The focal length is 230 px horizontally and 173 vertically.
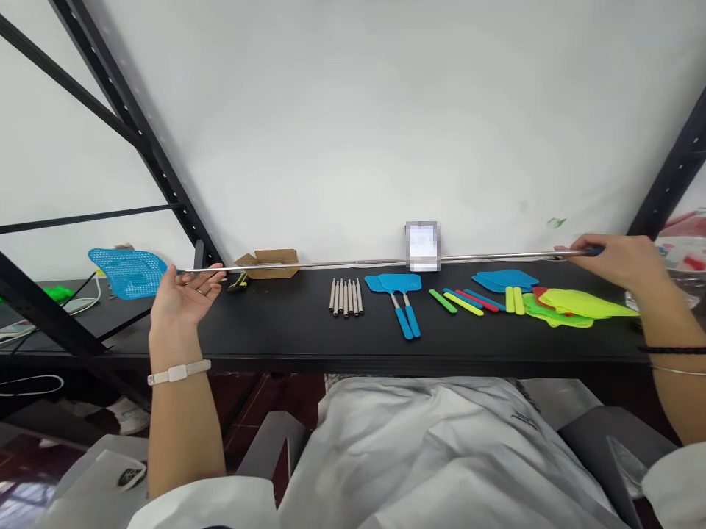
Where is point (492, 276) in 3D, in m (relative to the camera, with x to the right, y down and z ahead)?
(0.331, 0.037, 0.545)

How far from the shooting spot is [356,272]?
65.2 cm

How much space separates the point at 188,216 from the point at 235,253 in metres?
0.18

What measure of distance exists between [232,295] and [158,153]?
485 millimetres

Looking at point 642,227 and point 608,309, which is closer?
point 608,309

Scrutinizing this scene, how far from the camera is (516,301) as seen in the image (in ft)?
1.39

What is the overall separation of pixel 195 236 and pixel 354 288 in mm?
523

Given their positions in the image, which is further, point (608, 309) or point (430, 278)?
point (430, 278)

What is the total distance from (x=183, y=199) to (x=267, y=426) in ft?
2.31

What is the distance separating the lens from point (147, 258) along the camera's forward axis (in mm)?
331

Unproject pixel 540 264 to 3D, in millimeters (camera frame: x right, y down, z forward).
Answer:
(506, -1, 619)

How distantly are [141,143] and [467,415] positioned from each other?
0.97 m

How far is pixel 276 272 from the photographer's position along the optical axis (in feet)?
2.19

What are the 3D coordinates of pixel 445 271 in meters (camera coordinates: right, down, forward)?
(0.248, 0.025, 0.616)

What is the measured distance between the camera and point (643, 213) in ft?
1.73

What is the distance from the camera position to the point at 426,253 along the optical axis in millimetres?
601

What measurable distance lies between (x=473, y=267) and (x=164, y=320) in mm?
658

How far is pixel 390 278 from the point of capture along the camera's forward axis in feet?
1.93

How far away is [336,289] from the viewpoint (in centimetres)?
56.5

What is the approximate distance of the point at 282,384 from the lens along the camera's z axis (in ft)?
3.42

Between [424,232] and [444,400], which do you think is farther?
[424,232]
